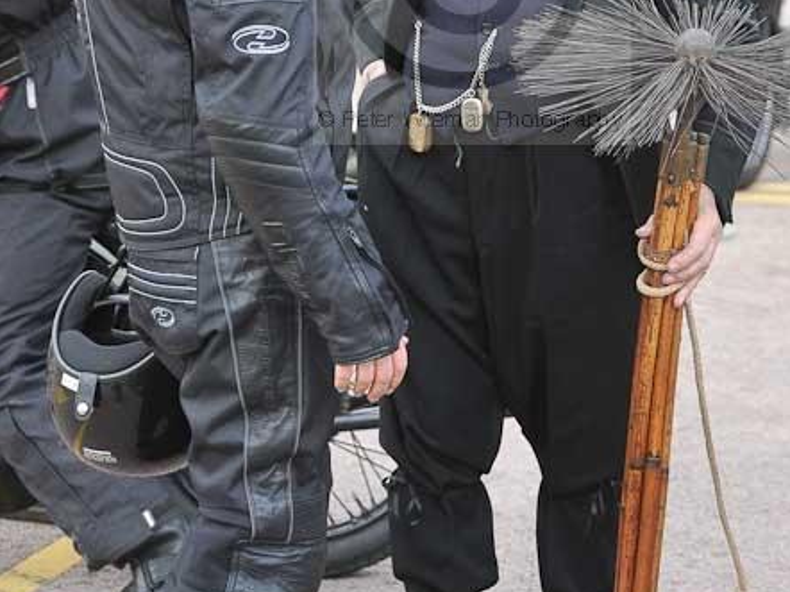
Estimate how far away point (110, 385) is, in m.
3.631
